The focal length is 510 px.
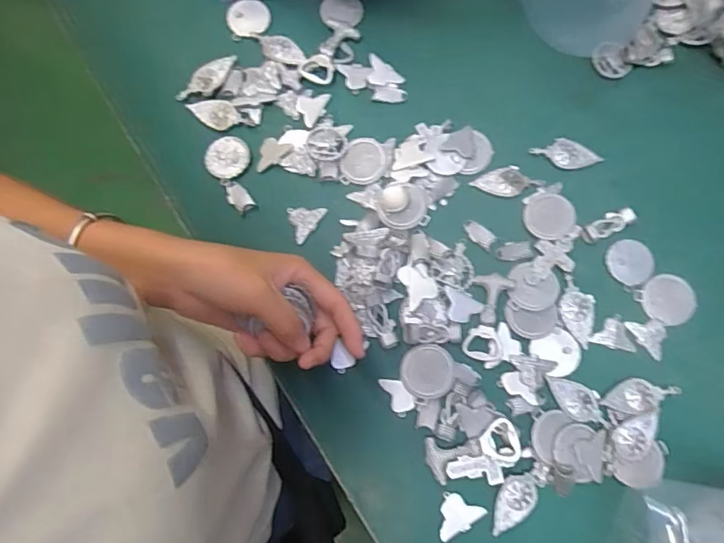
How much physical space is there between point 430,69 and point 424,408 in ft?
0.952

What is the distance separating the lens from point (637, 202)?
41.1 centimetres

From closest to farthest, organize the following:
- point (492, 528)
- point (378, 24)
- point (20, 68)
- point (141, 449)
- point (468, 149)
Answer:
point (141, 449) < point (492, 528) < point (468, 149) < point (378, 24) < point (20, 68)

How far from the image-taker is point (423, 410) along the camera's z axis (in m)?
0.377

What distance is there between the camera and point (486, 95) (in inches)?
17.10

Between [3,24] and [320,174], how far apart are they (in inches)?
52.85

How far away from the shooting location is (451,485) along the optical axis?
36.5 cm

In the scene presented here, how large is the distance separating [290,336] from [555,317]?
20.4cm

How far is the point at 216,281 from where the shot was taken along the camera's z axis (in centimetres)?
32.1

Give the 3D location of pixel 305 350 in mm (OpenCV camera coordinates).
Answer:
(-37, 52, 341)

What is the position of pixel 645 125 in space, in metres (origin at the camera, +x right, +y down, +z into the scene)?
(0.244, -0.126, 0.419)

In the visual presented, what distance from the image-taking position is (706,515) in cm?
32.9

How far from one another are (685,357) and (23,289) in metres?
0.428

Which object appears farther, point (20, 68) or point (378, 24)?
point (20, 68)

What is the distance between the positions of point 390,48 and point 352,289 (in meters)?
0.221

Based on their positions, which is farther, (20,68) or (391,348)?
(20,68)

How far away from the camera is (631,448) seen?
35.3 centimetres

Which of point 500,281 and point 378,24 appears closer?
point 500,281

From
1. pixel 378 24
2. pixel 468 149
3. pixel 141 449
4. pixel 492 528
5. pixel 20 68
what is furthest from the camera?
pixel 20 68

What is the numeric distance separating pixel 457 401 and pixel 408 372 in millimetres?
42

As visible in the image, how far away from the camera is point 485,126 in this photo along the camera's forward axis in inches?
16.83

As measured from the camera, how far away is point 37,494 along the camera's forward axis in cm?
19.5

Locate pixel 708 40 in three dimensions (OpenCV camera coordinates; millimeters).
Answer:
(303, -202, 422)
